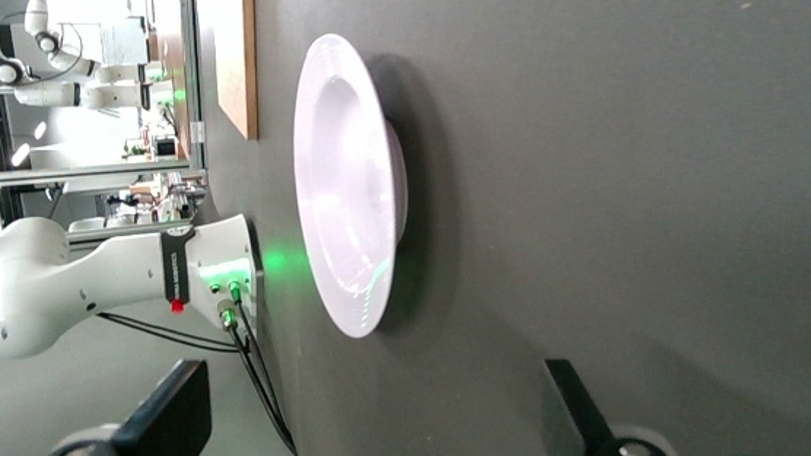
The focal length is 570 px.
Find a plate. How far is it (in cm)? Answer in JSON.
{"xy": [346, 147], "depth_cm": 45.4}
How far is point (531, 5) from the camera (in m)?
0.24
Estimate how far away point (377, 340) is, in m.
0.46
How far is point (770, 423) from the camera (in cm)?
16.2
